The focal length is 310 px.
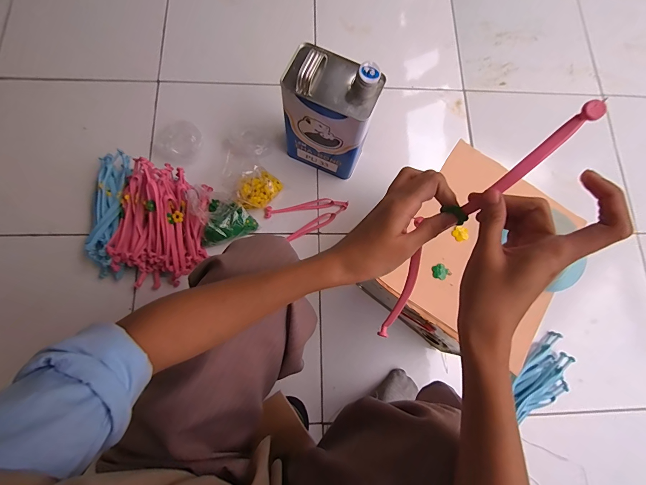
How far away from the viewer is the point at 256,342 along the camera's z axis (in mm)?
337

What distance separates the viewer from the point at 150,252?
0.617m

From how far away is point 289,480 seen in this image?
0.394m

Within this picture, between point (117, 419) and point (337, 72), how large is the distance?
0.568m

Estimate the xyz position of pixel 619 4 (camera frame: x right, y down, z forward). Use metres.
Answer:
(0.868, -0.696, 0.912)

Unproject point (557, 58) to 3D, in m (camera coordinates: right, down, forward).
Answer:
(0.643, -0.504, 0.854)

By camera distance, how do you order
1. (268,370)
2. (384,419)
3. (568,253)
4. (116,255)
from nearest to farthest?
1. (568,253)
2. (384,419)
3. (268,370)
4. (116,255)

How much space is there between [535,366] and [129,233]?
874 millimetres

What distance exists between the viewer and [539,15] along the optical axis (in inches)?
34.19

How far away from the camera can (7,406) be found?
190 mm

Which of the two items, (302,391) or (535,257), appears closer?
(535,257)

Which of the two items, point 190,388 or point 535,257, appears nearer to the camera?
point 535,257

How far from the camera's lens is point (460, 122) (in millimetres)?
801

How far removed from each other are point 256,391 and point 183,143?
59.0 cm

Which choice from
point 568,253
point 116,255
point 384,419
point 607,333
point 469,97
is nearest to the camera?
point 568,253

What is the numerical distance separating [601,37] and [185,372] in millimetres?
1307

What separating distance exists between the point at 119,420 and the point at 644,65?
138.0 cm

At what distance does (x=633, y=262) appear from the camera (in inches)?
28.07

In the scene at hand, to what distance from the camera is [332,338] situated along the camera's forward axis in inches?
26.37

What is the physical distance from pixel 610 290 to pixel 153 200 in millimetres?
1012

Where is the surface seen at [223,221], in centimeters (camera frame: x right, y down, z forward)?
(-20.8, -4.4, 65.1)

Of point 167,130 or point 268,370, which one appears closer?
point 268,370

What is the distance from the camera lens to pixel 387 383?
2.096 ft
